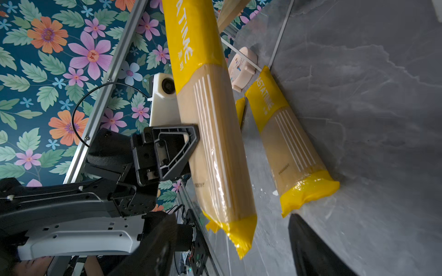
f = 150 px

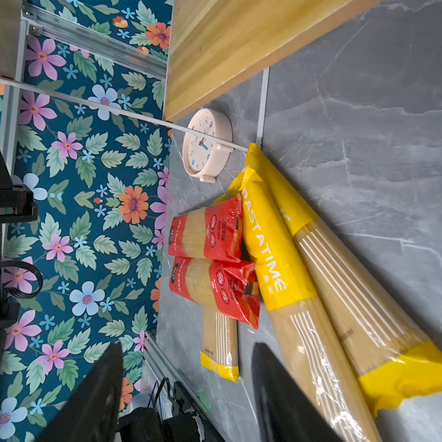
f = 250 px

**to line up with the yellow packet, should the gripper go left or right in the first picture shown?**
Right.

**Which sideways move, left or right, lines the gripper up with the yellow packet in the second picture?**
Right.

